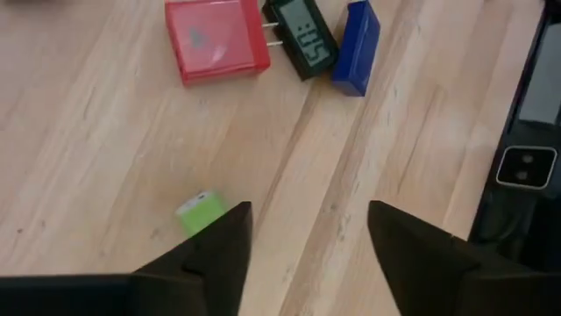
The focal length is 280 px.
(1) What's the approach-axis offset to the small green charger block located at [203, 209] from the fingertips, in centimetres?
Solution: approx. 5.2 centimetres
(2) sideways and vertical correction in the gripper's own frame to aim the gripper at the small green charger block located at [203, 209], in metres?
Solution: left by 0.057 metres; down by 0.029 metres
